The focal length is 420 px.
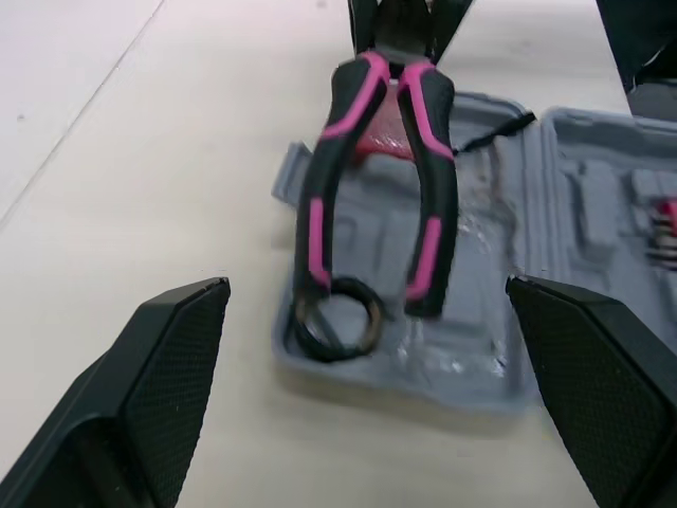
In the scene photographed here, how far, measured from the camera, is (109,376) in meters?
0.060

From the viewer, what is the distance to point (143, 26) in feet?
1.259

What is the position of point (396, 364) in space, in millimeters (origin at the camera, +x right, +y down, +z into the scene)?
(30, 51, 194)

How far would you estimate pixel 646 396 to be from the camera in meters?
0.058

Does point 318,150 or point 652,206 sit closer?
point 318,150

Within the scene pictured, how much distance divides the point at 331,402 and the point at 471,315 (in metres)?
0.081

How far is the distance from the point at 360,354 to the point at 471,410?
2.16 inches

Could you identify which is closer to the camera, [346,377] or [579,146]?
[346,377]

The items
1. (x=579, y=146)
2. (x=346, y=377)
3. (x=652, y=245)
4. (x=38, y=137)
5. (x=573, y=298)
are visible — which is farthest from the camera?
(x=38, y=137)

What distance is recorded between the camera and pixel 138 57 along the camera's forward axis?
359 millimetres

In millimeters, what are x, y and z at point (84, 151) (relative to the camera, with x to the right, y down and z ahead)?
(-180, -76, 301)

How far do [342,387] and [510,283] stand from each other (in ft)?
0.385

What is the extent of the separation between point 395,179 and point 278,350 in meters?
0.122

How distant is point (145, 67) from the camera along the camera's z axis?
351mm

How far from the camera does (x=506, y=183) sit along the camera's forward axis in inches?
9.76

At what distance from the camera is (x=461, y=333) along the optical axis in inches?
7.99

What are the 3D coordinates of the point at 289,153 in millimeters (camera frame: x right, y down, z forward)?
(-27, -65, 266)

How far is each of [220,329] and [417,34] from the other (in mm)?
148

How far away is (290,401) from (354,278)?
2.68 inches

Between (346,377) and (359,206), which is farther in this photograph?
(359,206)

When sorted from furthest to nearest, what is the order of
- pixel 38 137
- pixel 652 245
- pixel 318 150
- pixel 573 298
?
pixel 38 137 > pixel 652 245 > pixel 318 150 > pixel 573 298

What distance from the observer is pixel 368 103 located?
0.514 feet

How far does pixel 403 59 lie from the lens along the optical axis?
170 millimetres
